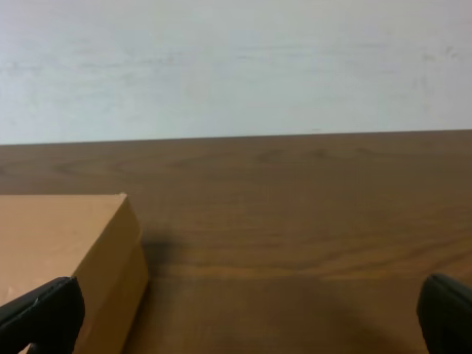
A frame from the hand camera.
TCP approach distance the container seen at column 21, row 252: 11 cm
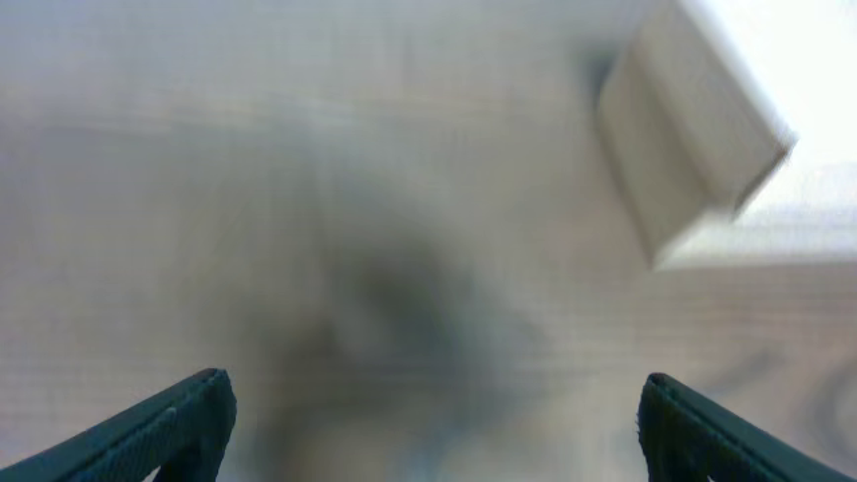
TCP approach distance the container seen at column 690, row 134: 15 cm
